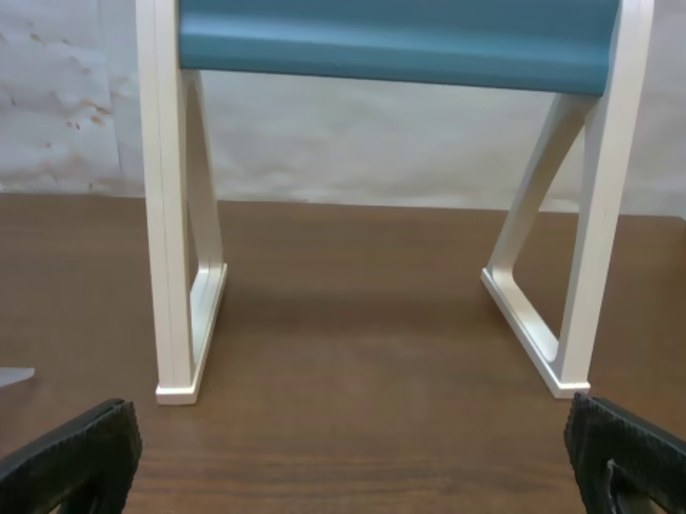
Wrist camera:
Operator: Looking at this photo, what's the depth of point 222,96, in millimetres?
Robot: Maybe 566 mm.
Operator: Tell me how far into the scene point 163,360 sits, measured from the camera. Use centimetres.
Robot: That's 31.0 cm.
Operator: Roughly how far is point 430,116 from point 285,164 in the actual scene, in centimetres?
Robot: approx 19.5 cm
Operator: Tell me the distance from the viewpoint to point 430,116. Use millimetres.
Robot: Looks like 591 mm.
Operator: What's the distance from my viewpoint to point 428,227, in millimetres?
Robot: 585 mm, roughly.
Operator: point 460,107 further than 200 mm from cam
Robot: Yes
